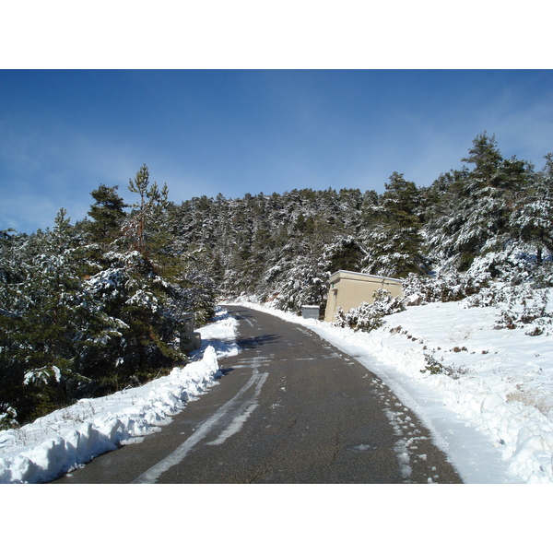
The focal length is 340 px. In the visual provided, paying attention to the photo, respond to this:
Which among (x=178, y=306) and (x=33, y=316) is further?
(x=178, y=306)

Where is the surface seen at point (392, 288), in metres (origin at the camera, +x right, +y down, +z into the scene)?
(7.70, 0.77, 22.36)

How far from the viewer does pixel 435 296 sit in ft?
59.4

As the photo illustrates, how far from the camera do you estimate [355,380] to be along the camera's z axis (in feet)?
26.4

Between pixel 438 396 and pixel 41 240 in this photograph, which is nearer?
pixel 438 396

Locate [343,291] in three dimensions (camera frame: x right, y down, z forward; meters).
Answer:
(4.59, 1.05, 23.09)

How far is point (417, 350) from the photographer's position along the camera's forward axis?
395 inches

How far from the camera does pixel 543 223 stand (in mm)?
14086

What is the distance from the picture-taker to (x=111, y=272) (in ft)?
35.6

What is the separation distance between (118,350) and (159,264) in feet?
10.6

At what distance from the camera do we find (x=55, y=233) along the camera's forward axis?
9.40 m

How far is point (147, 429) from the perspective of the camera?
5242 millimetres

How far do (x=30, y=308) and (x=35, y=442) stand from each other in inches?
251

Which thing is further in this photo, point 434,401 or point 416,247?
point 416,247

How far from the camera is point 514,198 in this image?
19609mm

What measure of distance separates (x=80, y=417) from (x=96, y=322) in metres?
5.03

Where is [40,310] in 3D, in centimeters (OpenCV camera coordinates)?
(-637, 91, 905)

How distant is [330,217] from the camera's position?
51812 millimetres

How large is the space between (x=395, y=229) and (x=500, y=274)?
10288 millimetres

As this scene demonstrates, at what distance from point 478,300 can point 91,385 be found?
48.0ft

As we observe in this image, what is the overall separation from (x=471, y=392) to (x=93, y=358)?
10.9m

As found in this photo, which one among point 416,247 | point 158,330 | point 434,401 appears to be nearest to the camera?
point 434,401

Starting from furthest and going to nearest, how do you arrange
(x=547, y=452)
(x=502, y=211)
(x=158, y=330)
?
(x=502, y=211) > (x=158, y=330) > (x=547, y=452)
